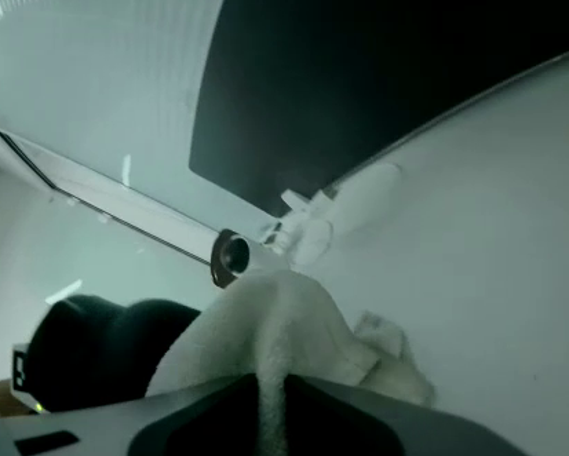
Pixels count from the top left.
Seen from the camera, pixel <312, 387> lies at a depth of 7 centimeters.
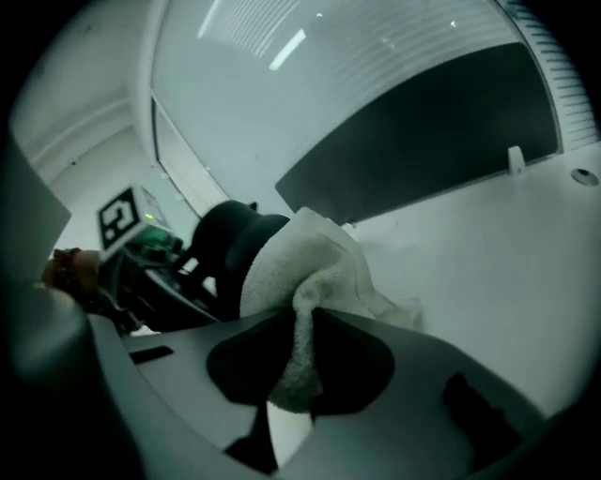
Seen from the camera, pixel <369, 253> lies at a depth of 28 centimeters.
